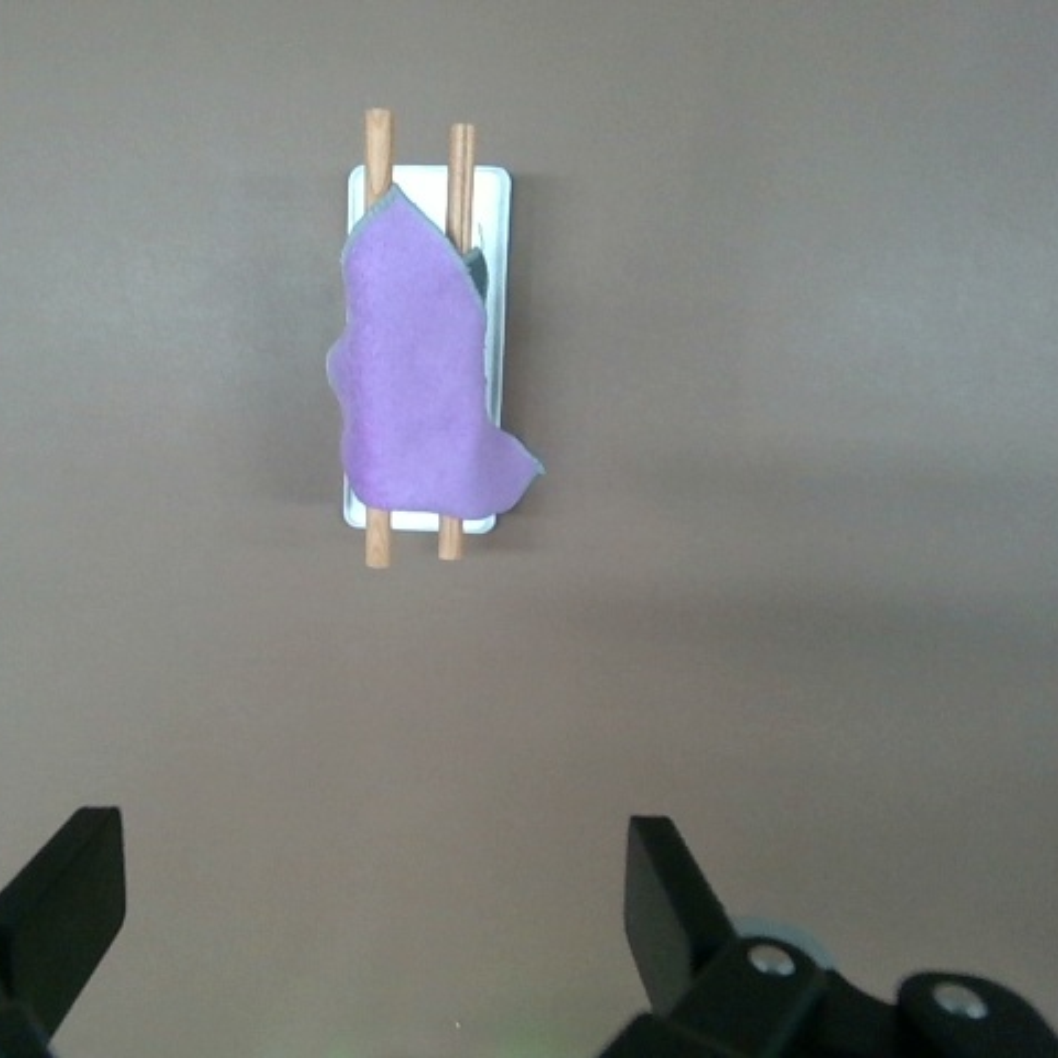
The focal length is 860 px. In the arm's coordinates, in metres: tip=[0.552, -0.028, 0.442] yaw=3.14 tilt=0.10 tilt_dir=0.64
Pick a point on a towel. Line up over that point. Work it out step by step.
Towel: pixel (415, 364)
Going straight down, the gripper lands at: (469, 535)
Gap right in the image ≈ -0.022 m
Gap up in the image ≈ 0.109 m
Image right, in the arm's axes = (cos(yaw), sin(yaw)) = (cos(3.14), sin(3.14)) = (-1.000, 0.002)
Image up, in the arm's axes = (-sin(yaw), cos(yaw)) = (-0.002, -1.000)
Move = gap right · image right + gap up · image up = -0.022 · (-1.000, 0.002) + 0.109 · (-0.002, -1.000) = (0.022, -0.109) m
Goal = tip + move = (0.552, -0.028) + (0.022, -0.109) = (0.574, -0.137) m
Distance to move = √(0.022² + (-0.109)²) = 0.111 m
Lined up already (within 0.02 m)? 0.111 ≥ 0.02, so no
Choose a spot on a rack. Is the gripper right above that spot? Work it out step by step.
Rack: pixel (375, 543)
Going straight down, the gripper lands at: (469, 535)
Gap right in the image ≈ -0.047 m
Gap up in the image ≈ 0.013 m
Image right, in the arm's axes = (cos(yaw), sin(yaw)) = (cos(3.14), sin(3.14)) = (-1.000, 0.002)
Image up, in the arm's axes = (-sin(yaw), cos(yaw)) = (-0.002, -1.000)
Move = gap right · image right + gap up · image up = -0.047 · (-1.000, 0.002) + 0.013 · (-0.002, -1.000) = (0.047, -0.013) m
Goal = tip + move = (0.552, -0.028) + (0.047, -0.013) = (0.599, -0.041) m
Distance to move = √(0.047² + (-0.013)²) = 0.049 m
Lined up (within 0.02 m)? 0.049 ≥ 0.02, so no
